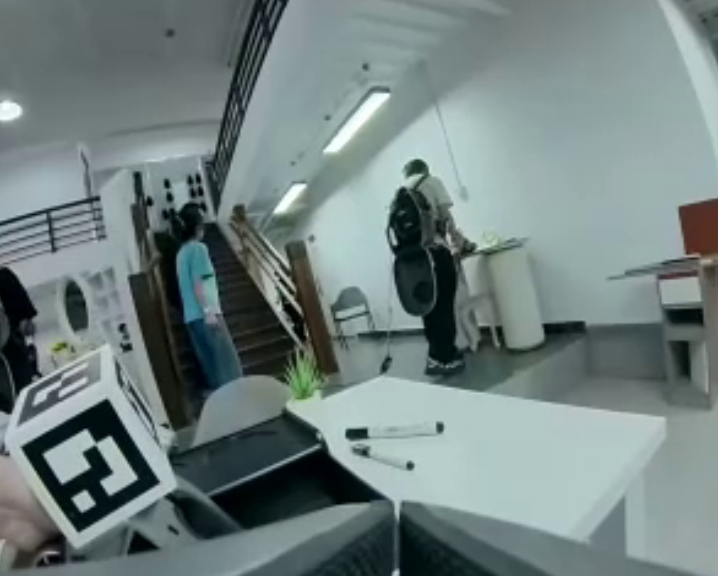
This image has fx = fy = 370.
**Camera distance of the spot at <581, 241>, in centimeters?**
229.7 centimeters

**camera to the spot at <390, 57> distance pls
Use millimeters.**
3099 millimeters

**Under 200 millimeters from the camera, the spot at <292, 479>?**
no

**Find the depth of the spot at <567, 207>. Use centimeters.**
234.8 centimeters

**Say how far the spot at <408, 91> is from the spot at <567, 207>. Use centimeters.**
208.3 centimeters

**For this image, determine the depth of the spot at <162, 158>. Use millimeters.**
8271 millimeters

